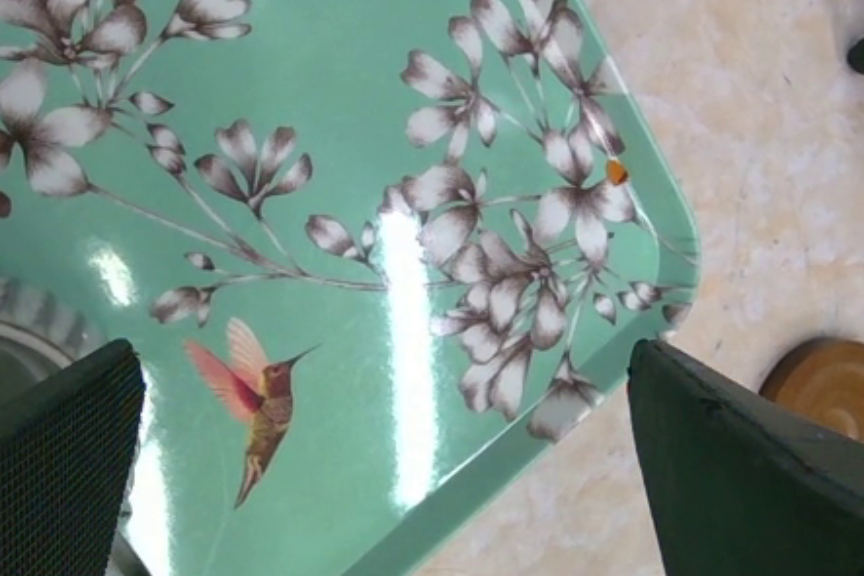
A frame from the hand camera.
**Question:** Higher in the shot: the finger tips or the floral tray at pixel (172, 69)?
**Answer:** The floral tray at pixel (172, 69)

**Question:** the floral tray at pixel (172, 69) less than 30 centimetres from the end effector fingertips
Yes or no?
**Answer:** Yes

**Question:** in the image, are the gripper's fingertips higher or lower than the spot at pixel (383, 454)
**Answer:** Higher

